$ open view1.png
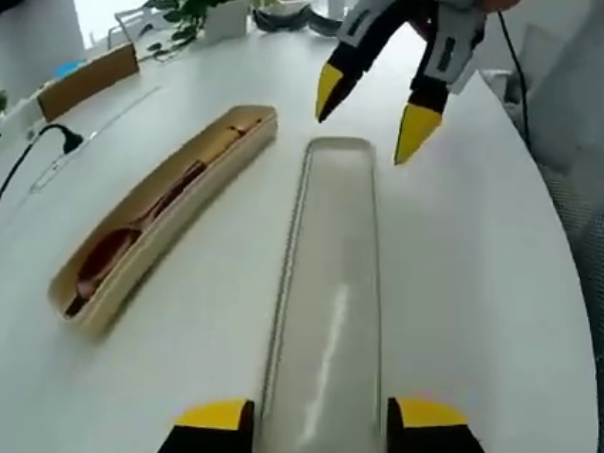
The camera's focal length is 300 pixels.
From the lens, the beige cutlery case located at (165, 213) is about 17.5 cm away.
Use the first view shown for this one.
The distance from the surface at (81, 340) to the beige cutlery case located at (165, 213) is 9.7 cm.
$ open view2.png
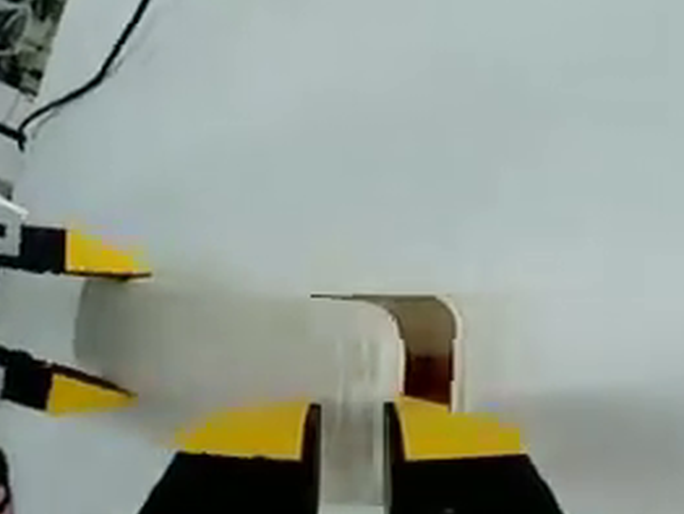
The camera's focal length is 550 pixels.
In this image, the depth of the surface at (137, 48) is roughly 42.1 cm.
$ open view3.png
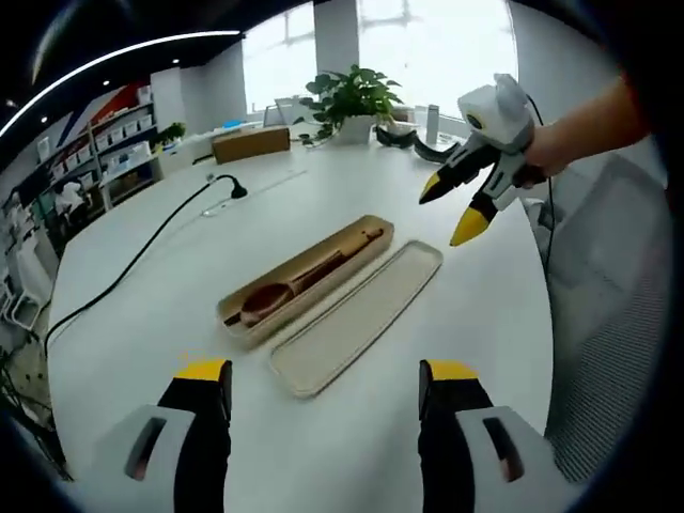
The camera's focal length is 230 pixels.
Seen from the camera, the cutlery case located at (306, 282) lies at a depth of 22.8 cm.
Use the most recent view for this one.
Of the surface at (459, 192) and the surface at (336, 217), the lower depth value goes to the surface at (336, 217).
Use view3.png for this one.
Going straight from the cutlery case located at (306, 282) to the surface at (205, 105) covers 607.2 cm.
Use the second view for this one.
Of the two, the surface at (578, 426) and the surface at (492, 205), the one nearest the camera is the surface at (578, 426).
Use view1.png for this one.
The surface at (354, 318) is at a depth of 14.0 cm.
